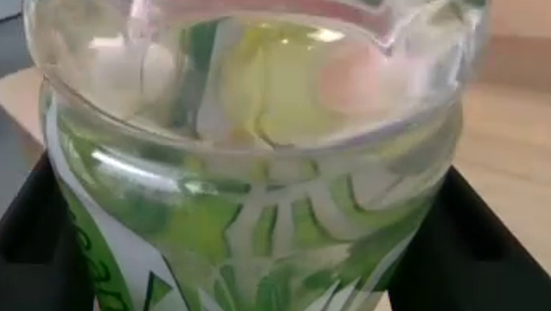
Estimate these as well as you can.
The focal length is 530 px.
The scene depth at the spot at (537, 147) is 455 millimetres.
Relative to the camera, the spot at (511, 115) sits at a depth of 507 millimetres.
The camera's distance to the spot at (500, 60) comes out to 613 millimetres.
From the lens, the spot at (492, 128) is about 497 millimetres away.
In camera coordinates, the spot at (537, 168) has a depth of 432 millimetres.
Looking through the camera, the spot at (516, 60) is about 604 millimetres away.
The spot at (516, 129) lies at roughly 484 millimetres from the camera.
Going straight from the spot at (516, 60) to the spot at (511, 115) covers 126 millimetres.
